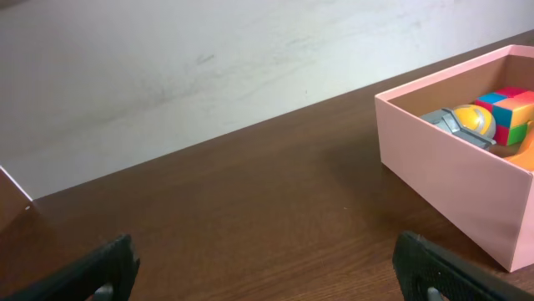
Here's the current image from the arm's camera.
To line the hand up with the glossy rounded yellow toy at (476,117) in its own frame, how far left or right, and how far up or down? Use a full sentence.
It's 24.4 centimeters right and 3.0 centimeters down in the gripper's frame.
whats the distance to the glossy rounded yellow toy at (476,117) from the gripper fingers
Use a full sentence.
The separation between the fingertips and the glossy rounded yellow toy at (476,117) measures 33.6 centimeters.
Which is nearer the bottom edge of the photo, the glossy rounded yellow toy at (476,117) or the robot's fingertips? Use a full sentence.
The robot's fingertips are closer to the bottom edge than the glossy rounded yellow toy at (476,117).
